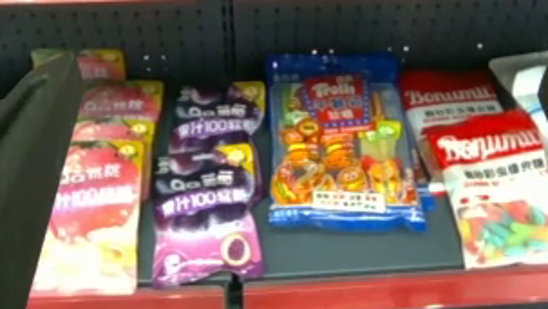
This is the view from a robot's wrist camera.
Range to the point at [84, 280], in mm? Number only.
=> 578
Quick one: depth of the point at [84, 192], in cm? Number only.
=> 60.7
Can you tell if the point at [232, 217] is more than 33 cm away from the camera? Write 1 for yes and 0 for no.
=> 1
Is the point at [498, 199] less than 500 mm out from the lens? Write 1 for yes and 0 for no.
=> 0
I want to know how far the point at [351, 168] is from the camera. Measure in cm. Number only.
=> 63.2
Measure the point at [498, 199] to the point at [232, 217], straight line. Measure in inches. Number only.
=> 11.0
